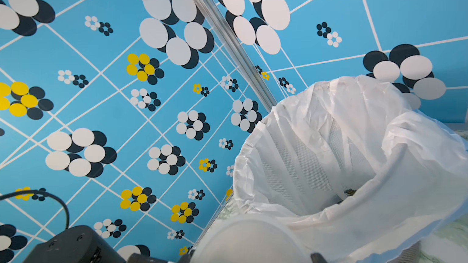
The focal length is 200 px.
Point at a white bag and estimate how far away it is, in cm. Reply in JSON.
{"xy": [343, 136], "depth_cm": 36.6}
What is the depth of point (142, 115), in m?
0.606
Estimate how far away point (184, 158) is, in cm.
69.4
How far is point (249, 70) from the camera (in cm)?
74.4
